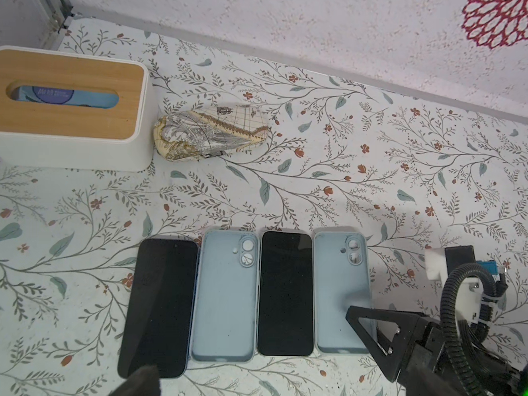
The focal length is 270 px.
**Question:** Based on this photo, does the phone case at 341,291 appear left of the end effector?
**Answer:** no

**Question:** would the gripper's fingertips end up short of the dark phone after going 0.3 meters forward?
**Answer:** no

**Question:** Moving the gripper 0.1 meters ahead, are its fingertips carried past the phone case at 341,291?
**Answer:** no

